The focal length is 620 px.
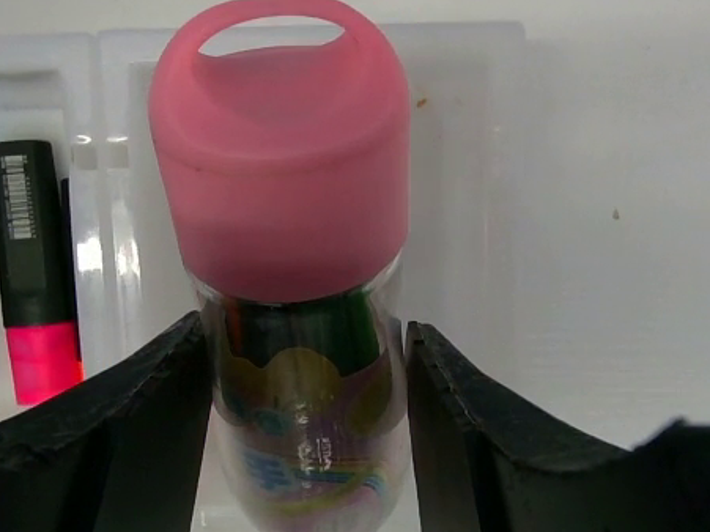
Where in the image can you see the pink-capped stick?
[285, 178]

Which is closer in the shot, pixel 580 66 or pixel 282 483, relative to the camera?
pixel 282 483

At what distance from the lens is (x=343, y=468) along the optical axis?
12.8 centimetres

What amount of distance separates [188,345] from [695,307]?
227mm

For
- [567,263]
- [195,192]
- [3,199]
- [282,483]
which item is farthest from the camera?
[567,263]

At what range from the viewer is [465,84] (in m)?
0.180

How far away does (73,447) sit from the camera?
69 millimetres

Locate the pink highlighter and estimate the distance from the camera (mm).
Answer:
(33, 280), 237 mm

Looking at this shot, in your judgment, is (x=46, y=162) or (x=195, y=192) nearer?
(x=195, y=192)

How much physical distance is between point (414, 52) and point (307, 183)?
0.096m

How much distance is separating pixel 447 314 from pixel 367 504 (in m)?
0.129

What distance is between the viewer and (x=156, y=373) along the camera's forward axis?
10.2 centimetres

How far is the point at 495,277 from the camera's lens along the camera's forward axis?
0.259 meters

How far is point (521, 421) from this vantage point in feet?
0.280

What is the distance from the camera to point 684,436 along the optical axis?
0.036 metres

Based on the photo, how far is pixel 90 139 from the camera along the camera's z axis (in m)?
0.174

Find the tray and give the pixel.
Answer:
[462,178]

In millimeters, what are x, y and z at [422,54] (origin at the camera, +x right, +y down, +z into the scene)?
(19, -61, 177)

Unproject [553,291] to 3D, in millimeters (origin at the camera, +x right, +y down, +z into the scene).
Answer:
(83, 11, 262)

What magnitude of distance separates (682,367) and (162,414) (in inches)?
9.45
